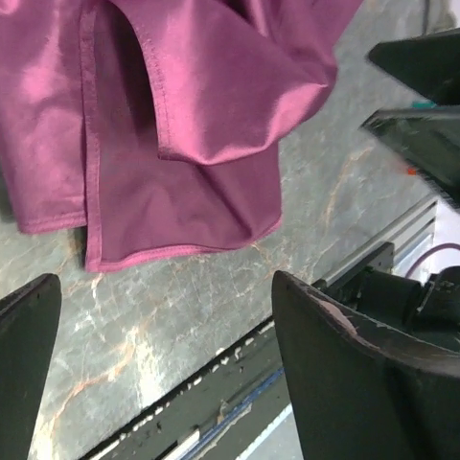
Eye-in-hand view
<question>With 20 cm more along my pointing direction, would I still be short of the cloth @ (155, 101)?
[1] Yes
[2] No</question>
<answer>2</answer>
